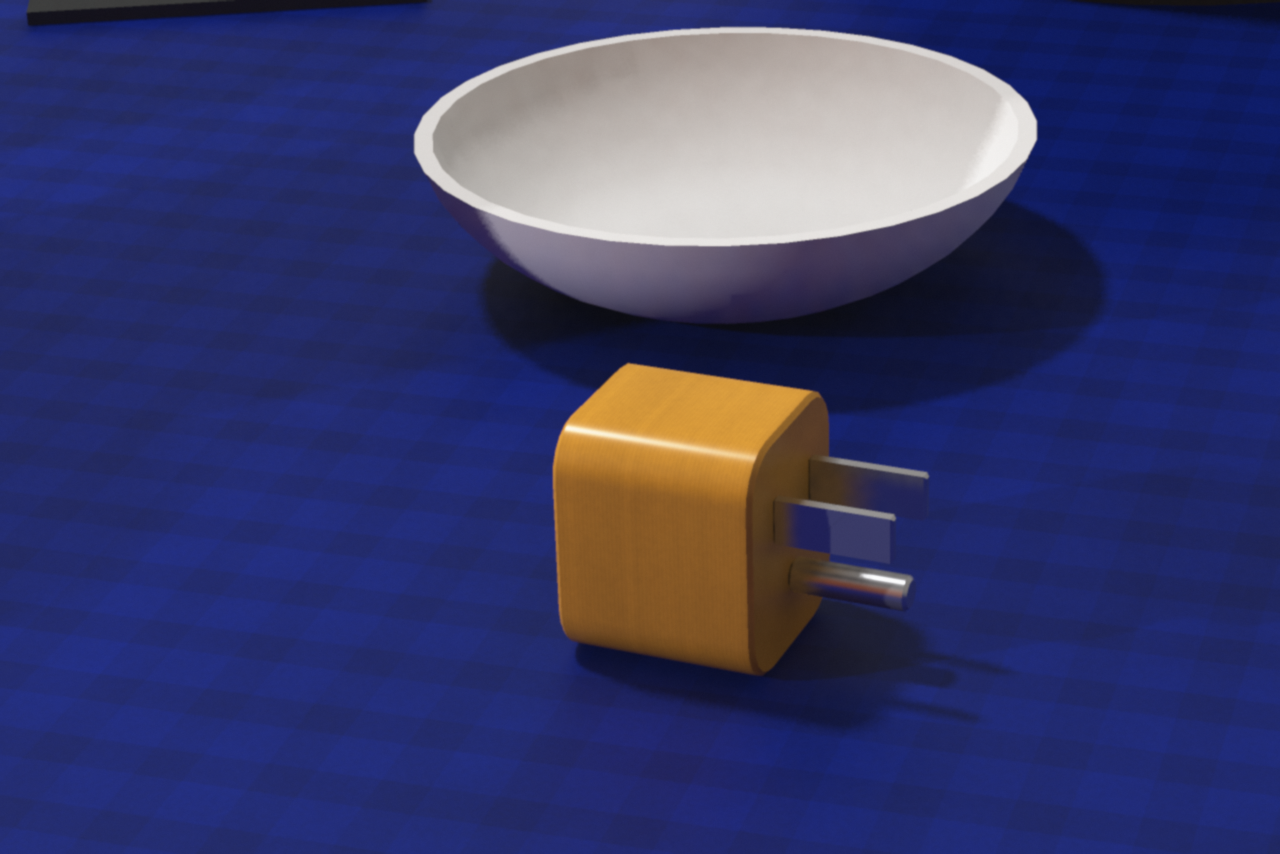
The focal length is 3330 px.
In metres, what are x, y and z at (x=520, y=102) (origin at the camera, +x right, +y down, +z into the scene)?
(-0.021, -0.056, 0.576)

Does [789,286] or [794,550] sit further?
[789,286]

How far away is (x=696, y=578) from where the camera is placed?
0.425 meters

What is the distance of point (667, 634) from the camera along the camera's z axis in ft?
1.411

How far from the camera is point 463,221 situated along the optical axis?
527 mm

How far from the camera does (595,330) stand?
53.6 cm

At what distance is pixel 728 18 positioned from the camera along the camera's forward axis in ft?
2.216

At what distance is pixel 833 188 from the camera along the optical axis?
575 millimetres

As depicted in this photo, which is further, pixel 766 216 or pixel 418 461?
pixel 766 216

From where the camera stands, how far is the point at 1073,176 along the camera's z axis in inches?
23.24

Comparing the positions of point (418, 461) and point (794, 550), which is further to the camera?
point (418, 461)

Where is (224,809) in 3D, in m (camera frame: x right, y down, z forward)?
(-0.051, 0.047, 0.408)

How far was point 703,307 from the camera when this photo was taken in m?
0.516

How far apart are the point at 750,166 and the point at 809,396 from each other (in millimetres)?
156

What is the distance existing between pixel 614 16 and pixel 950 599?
257mm

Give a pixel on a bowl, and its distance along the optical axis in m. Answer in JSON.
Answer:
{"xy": [726, 167], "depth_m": 0.584}

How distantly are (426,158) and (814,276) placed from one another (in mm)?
71

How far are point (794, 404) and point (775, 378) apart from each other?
0.285 ft
